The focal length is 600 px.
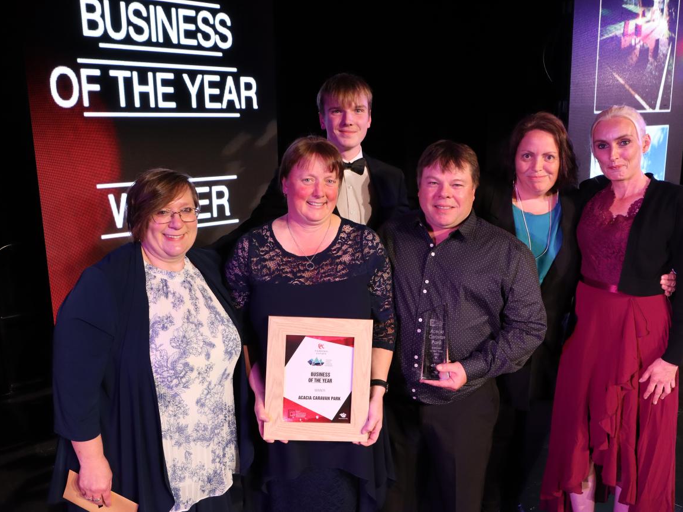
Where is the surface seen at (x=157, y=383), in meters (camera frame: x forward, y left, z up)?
(2.02, 0.62, -0.43)

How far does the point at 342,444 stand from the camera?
2264 mm

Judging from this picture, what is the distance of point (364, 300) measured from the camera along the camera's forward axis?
2208 mm

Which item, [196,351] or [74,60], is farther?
[74,60]

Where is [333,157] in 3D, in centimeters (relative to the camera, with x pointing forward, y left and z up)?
(221, 3, 36)

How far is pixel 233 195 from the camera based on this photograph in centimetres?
389

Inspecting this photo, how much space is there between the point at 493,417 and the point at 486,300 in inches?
20.1

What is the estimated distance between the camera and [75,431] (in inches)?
75.6

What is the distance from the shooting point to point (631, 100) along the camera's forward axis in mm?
4575

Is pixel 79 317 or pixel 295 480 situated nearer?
pixel 79 317

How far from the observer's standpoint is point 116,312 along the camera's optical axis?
1952 mm

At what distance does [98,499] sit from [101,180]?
70.1 inches

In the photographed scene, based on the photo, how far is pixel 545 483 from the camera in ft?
9.76

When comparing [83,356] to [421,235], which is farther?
[421,235]

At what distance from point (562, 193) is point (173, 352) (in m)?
1.90

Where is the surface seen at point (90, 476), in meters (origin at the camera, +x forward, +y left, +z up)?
(1.98, 0.82, -0.72)

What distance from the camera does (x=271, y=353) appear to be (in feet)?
6.96

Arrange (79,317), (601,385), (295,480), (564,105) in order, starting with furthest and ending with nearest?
(564,105)
(601,385)
(295,480)
(79,317)

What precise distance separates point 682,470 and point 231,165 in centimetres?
334

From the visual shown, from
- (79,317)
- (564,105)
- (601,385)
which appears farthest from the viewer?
(564,105)

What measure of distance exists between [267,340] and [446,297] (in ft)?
2.25

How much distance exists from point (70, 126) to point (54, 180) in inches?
11.6

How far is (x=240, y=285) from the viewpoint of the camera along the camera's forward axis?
2.27 meters
